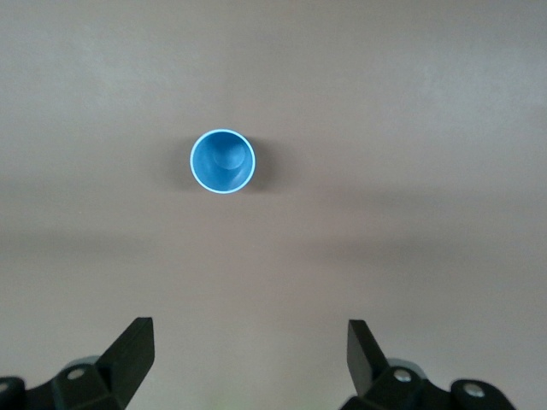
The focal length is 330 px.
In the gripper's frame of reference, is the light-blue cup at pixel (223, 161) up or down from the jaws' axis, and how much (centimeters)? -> 8.7 up
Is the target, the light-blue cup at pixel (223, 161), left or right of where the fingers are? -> left
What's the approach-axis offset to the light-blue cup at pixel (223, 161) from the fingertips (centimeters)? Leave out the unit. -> 35.4
